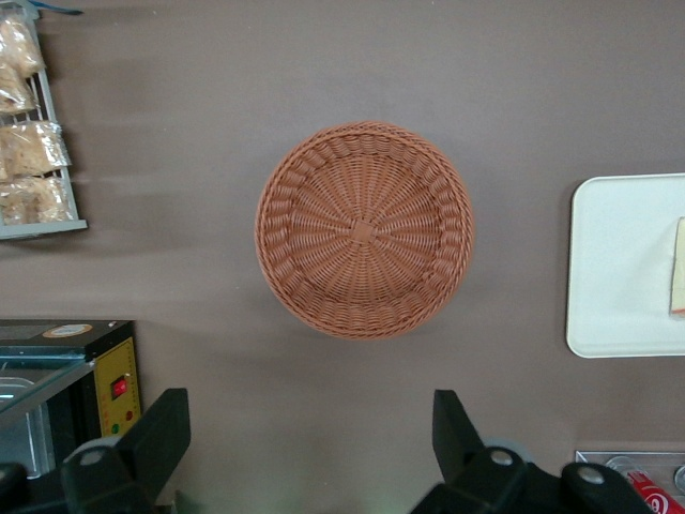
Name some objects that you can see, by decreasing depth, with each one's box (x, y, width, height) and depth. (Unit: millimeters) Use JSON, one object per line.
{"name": "clear plastic bin", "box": [576, 451, 109, 53], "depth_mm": 642}
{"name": "brown wicker basket", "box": [256, 121, 218, 218], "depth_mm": 597}
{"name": "gray plastic crate", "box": [0, 0, 87, 240], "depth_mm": 591}
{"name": "white tray", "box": [566, 173, 119, 185], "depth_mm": 587}
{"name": "packaged bread", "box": [18, 177, 55, 46], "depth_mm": 584}
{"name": "packaged bread", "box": [0, 121, 70, 56], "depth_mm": 572}
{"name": "clear plastic bin", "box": [0, 377, 55, 101], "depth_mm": 550}
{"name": "black yellow toaster oven", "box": [0, 319, 141, 159], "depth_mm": 496}

